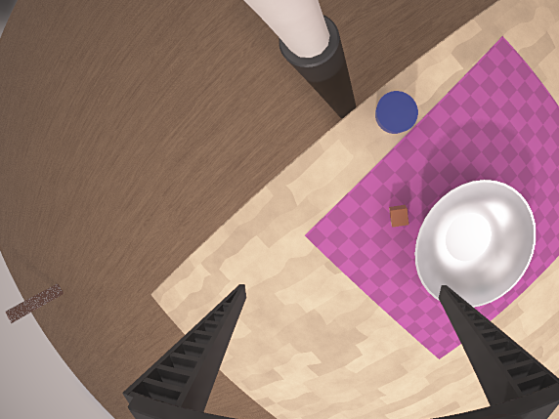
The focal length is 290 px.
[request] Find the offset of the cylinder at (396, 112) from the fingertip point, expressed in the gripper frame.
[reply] 8.0 cm right; 9.4 cm up; 25.4 cm forward
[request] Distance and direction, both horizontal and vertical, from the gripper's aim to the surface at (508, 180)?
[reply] 27.6 cm right; 0.8 cm up
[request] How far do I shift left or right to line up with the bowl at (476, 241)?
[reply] 22.8 cm right
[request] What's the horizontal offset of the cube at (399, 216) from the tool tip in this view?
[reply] 9.4 cm right
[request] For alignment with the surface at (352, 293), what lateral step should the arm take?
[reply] 3.6 cm right
